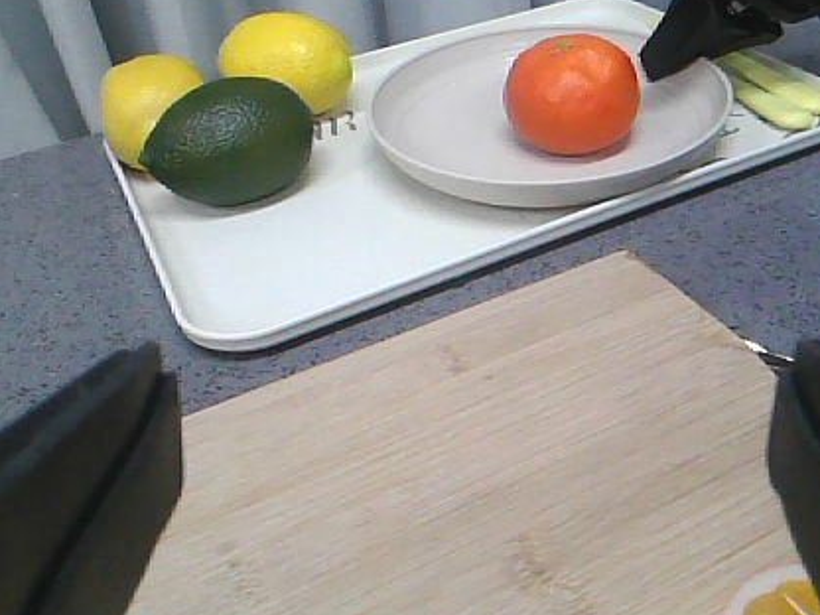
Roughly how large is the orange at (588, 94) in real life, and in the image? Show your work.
True size ≈ 7.0 cm
Edges: (503, 94), (639, 94)
Size in pixels = 639 − 503 = 136 px
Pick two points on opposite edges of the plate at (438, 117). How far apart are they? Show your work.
True size ≈ 19.5 cm
Edges: (371, 118), (726, 118)
Size in pixels = 726 − 371 = 355 px
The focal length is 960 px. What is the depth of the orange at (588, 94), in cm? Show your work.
Distance from the camera = focal length × true size ÷ size in pixels = 960 × 7.0 ÷ 136 = 49.4 cm
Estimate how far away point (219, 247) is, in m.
0.476
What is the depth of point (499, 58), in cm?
64.1
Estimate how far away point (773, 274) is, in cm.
42.0
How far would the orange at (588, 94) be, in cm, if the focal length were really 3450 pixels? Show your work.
Distance from the camera = focal length × true size ÷ size in pixels = 3450 × 7.0 ÷ 136 = 177.6 cm
